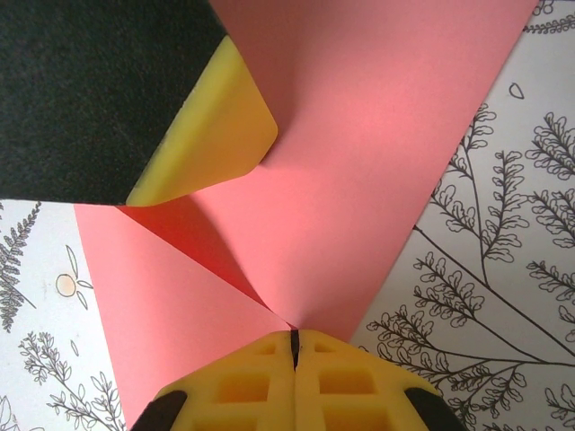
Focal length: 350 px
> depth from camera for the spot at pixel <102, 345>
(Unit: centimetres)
11.6 centimetres
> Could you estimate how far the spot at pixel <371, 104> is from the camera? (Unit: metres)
0.091 metres
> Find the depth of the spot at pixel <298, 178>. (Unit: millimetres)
97 millimetres
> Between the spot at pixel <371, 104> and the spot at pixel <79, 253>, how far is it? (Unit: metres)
0.105 metres
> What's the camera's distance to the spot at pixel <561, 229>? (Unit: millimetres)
81 millimetres
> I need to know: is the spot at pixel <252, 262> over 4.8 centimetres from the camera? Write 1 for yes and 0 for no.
1
